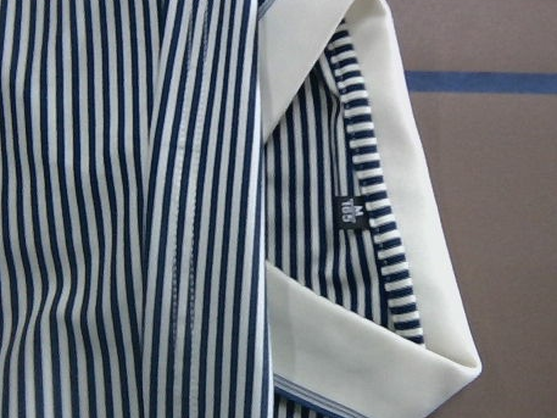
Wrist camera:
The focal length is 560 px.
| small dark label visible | True |
